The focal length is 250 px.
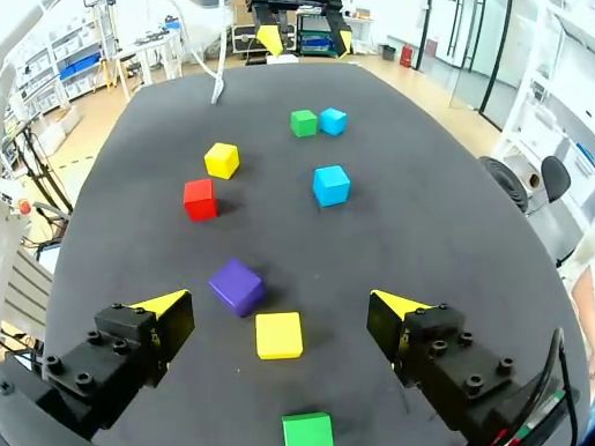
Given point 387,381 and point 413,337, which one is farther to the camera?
point 387,381

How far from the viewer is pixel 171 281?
0.655 ft

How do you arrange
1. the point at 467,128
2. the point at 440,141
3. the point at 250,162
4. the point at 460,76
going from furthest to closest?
1. the point at 460,76
2. the point at 467,128
3. the point at 440,141
4. the point at 250,162

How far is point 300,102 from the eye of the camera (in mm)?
431

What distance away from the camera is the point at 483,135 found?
2064 mm

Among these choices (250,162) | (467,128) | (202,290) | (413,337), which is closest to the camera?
(413,337)

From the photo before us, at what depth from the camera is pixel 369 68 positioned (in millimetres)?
3006

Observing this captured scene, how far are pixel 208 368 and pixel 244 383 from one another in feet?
0.099

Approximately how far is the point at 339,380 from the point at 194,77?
0.692m

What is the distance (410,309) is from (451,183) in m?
0.309

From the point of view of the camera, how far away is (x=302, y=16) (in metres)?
2.862

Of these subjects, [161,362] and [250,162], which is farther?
[250,162]

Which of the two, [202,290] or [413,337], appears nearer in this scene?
[413,337]

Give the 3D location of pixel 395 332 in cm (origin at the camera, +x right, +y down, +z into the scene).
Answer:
(3.6, 4.0, 7.8)

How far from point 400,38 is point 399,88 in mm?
2163

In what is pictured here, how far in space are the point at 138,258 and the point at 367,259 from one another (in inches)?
9.09

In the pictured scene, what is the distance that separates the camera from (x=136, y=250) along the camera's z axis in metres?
0.215

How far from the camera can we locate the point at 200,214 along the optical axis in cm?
23.9

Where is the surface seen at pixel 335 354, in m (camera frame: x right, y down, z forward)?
(0.031, 0.104, 0.172)

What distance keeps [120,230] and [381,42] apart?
5.273 m

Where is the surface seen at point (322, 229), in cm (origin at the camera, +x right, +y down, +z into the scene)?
(2.6, 0.7, 24.8)

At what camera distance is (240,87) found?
47.3 centimetres

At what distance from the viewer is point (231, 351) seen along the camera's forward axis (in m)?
0.168
